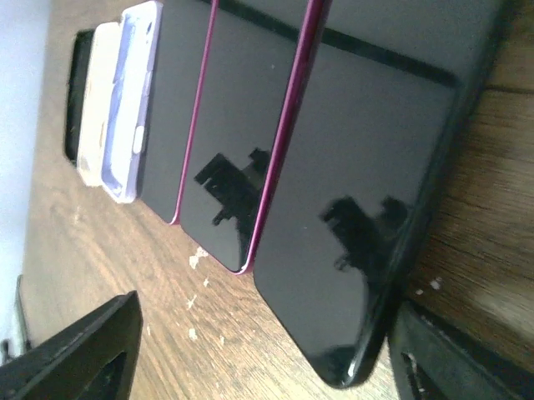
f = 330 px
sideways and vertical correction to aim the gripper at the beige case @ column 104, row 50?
Left by 0.163 meters, then up by 0.071 meters.
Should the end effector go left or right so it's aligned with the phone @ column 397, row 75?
Right.
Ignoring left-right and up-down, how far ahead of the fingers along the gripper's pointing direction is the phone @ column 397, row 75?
0.030 meters.
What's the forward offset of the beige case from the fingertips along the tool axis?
0.276 meters.
